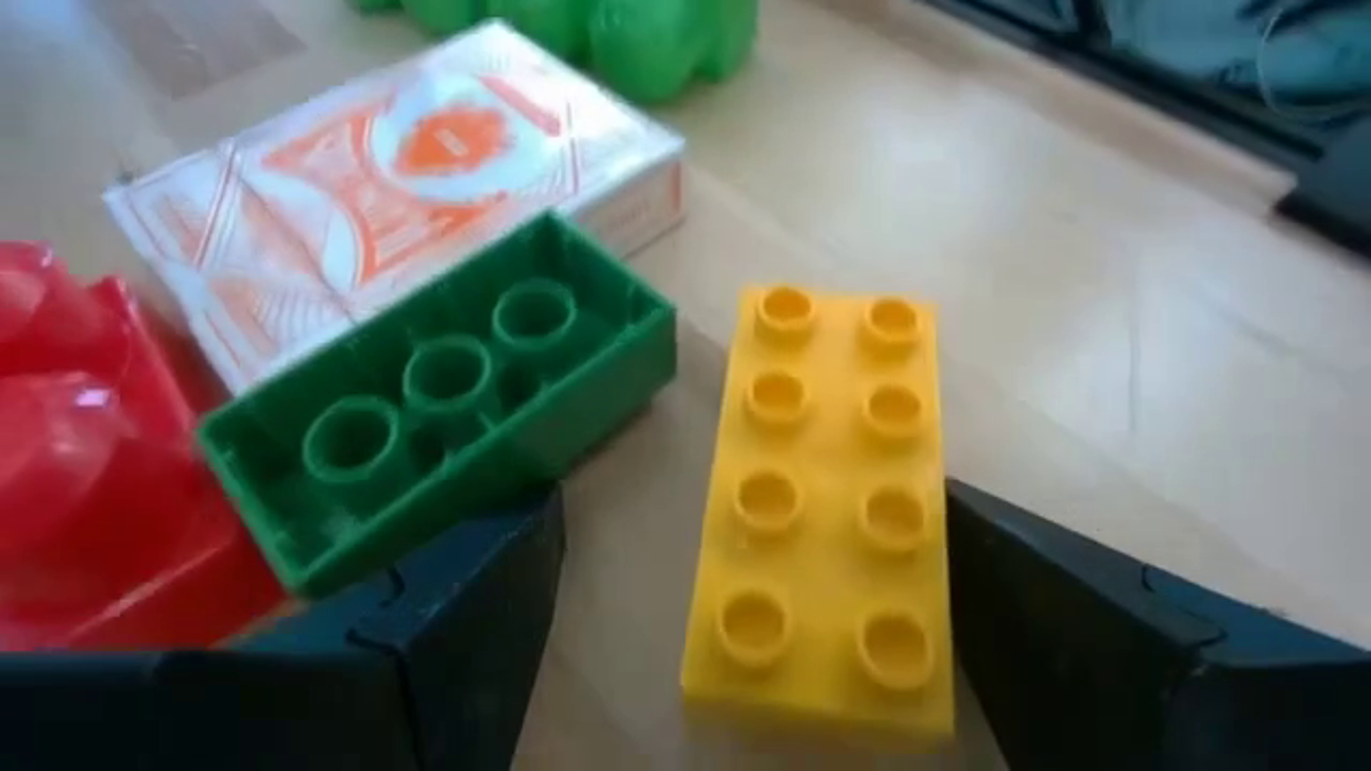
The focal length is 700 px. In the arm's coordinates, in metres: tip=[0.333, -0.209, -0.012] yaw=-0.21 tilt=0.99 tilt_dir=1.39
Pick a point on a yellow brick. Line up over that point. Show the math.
Yellow brick: pixel (821, 497)
Spot straight below the gripper: (754, 513)
Offset right in the image ≈ 0.008 m
Offset up in the image ≈ -0.008 m (measured parallel to the ground, though from here the point appears above the landing spot)
Image right, in the arm's axes = (cos(yaw), sin(yaw)) = (cos(-0.21), sin(-0.21)) = (0.978, -0.208)
Image up, in the arm's axes = (-sin(yaw), cos(yaw)) = (0.208, 0.978)
Move = offset right · image right + offset up · image up = 0.008 · (0.978, -0.208) + (-0.008) · (0.208, 0.978) = (0.006, -0.009) m
New position = tip + move = (0.333, -0.209) + (0.006, -0.009) = (0.339, -0.218) m
Distance to move = √(0.006² + (-0.009)²) = 0.011 m
Lined up to begin with (within 0.02 m)? 0.011 < 0.02, so yes
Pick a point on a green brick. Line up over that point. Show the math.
Green brick: pixel (440, 397)
Spot straight below the gripper: (754, 513)
Offset right in the image ≈ -0.046 m
Offset up in the image ≈ 0.011 m
Image right, in the arm's axes = (cos(yaw), sin(yaw)) = (cos(-0.21), sin(-0.21)) = (0.978, -0.208)
Image up, in the arm's axes = (-sin(yaw), cos(yaw)) = (0.208, 0.978)
Move = offset right · image right + offset up · image up = -0.046 · (0.978, -0.208) + 0.011 · (0.208, 0.978) = (-0.043, 0.020) m
New position = tip + move = (0.333, -0.209) + (-0.043, 0.020) = (0.290, -0.189) m
Distance to move = √((-0.043)² + 0.020²) = 0.047 m
Lined up to begin with (within 0.02 m)? 0.047 ≥ 0.02, so no
